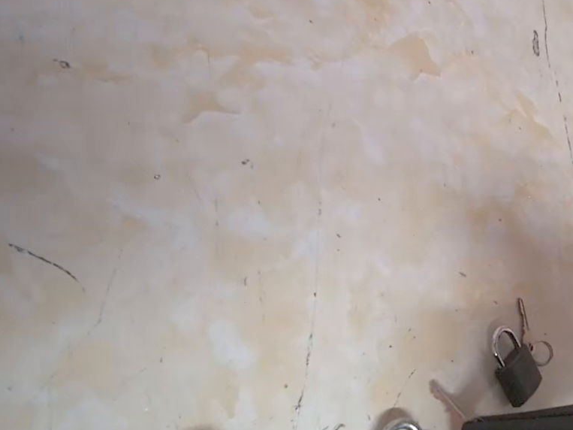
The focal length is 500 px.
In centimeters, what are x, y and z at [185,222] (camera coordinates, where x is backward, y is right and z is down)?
(-26.0, -4.2, 0.5)

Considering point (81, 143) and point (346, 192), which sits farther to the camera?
point (346, 192)

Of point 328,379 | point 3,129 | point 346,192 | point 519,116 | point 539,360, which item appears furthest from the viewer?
point 519,116

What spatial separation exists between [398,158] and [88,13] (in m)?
0.162

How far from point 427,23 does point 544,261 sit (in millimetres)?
183

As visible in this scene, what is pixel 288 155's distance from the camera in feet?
0.948

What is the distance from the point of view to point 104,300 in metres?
0.239

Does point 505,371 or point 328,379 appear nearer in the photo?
point 328,379

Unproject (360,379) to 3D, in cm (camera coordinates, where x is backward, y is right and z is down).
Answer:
(-27.1, 3.9, 8.3)

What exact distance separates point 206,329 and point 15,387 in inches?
2.67

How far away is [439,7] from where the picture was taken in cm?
36.9

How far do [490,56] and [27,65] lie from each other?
0.290 metres

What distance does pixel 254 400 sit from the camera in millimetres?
249

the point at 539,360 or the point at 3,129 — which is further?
the point at 539,360

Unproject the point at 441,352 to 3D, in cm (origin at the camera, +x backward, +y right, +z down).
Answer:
(-29.7, 9.4, 7.9)

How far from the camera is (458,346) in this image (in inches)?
11.94

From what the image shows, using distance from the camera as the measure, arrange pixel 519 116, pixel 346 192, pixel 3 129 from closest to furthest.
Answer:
1. pixel 3 129
2. pixel 346 192
3. pixel 519 116

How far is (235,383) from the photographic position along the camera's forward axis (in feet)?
0.813

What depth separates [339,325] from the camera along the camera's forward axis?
0.903 ft

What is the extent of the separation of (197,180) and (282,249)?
4.9 centimetres

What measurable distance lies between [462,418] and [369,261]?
11.1 centimetres

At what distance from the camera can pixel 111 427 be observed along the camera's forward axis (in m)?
0.226

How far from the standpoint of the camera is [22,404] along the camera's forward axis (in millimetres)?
219
